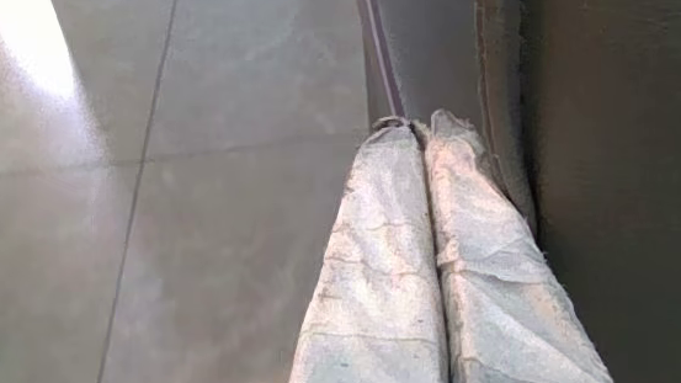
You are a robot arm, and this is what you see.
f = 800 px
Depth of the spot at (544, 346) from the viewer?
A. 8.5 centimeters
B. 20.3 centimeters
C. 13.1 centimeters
A.
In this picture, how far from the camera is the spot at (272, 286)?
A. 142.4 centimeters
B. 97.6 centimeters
B.
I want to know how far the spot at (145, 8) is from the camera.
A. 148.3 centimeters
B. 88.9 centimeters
A.
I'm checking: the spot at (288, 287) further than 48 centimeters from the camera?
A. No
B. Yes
B.
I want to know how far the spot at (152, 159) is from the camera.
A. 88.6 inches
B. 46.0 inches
B.
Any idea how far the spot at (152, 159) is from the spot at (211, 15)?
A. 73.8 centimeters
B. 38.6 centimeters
B.
